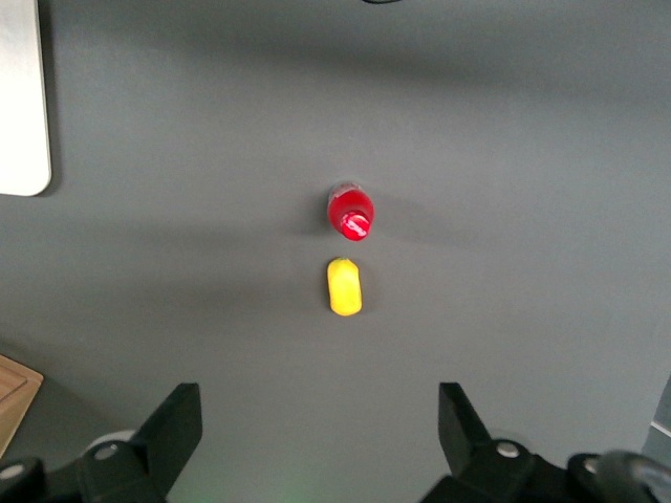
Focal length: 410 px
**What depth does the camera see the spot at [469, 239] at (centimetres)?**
The spot at [469, 239] has a depth from the camera of 56.6 cm.

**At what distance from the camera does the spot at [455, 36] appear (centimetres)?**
The spot at [455, 36] appears at a camera distance of 49.9 cm.

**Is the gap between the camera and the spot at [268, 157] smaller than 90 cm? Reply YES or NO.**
YES

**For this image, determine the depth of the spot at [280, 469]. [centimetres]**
Measured from the camera, the spot at [280, 469] is 65.2 cm away.

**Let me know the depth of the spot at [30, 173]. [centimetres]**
From where the picture was taken, the spot at [30, 173] is about 51.4 cm away.

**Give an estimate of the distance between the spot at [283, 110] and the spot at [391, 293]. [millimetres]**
Measured in 3D, the distance from the spot at [283, 110] to the spot at [391, 293] is 289 mm.

